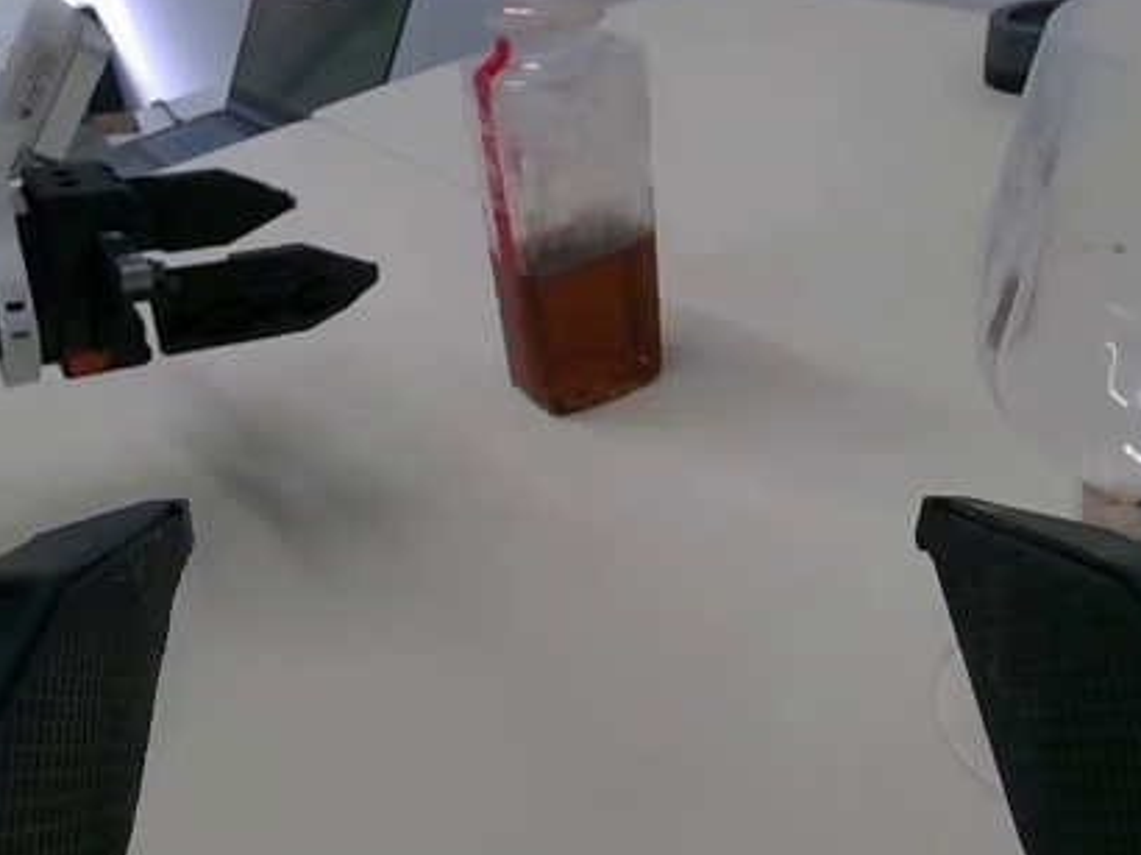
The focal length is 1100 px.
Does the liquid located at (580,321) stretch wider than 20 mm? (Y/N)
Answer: Y
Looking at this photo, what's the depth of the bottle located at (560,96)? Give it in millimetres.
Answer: 347
